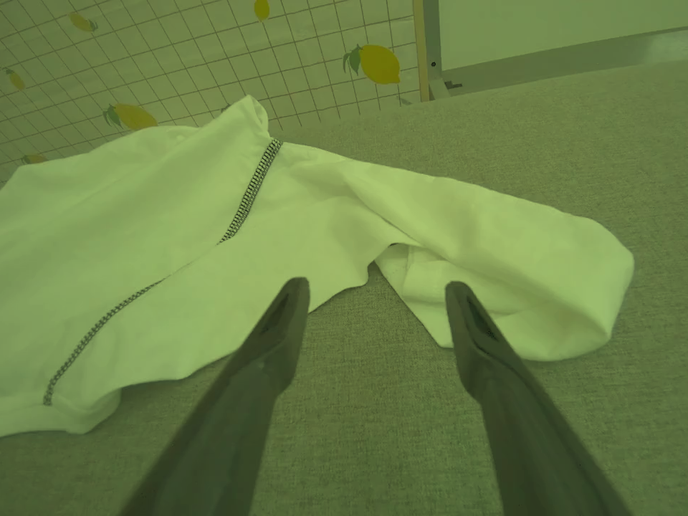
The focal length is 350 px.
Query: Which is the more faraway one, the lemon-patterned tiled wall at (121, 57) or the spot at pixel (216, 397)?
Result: lemon-patterned tiled wall at (121, 57)
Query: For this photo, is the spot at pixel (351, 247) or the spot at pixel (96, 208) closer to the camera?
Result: spot at pixel (351, 247)
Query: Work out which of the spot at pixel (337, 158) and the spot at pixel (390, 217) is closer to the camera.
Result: spot at pixel (390, 217)
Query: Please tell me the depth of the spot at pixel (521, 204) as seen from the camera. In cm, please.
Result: 17.8
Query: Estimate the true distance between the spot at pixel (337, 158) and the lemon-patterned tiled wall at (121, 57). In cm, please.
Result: 77.8
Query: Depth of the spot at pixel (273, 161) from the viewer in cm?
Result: 25.6
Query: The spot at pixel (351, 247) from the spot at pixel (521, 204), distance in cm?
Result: 9.7
